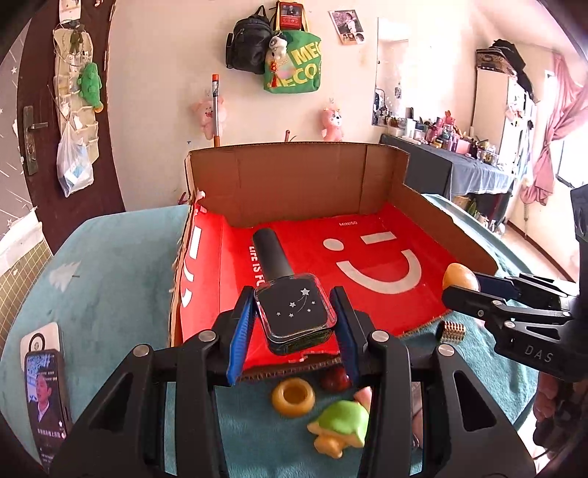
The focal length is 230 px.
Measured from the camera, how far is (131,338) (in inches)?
7.22

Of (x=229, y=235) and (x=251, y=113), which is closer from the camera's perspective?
(x=229, y=235)

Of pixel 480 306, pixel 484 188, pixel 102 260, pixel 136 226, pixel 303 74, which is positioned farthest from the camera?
pixel 484 188

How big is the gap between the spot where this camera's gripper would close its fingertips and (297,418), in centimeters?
11.5

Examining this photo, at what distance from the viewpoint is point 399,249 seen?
0.336 meters

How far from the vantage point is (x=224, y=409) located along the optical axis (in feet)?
0.466

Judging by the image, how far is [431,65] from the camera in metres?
1.229

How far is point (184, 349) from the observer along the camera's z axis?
0.065 meters

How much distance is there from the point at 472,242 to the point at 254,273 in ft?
0.977

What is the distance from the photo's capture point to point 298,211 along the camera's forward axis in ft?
1.256

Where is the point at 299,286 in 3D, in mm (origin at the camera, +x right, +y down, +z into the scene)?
(4, 25, 108)

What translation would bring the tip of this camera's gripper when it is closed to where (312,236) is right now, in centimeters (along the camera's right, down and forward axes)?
(3.2, -3.2, 22.3)

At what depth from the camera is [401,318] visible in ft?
0.736

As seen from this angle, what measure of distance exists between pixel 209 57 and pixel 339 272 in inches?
51.52

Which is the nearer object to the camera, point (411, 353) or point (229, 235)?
point (411, 353)

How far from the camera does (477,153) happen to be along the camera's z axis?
1.265 meters

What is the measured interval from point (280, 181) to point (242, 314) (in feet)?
0.915

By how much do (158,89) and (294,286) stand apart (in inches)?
54.94

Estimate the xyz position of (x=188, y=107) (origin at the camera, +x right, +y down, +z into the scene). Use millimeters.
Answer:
(-585, -723, 1043)

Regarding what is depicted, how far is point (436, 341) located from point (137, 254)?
0.431 meters

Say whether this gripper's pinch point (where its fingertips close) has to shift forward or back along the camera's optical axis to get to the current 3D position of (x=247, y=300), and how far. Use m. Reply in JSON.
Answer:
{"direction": "back", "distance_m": 0.027}

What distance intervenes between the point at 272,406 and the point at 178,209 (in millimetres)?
410

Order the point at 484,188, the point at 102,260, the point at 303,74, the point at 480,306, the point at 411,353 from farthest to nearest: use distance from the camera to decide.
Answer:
the point at 484,188
the point at 303,74
the point at 102,260
the point at 480,306
the point at 411,353

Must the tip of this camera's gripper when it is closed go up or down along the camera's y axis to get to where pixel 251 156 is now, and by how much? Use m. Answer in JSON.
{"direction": "up", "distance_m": 0.148}

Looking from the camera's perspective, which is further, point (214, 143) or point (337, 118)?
point (337, 118)

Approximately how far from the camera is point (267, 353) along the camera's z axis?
190mm

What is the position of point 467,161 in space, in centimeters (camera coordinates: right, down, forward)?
(115.7, -48.5, 110.5)
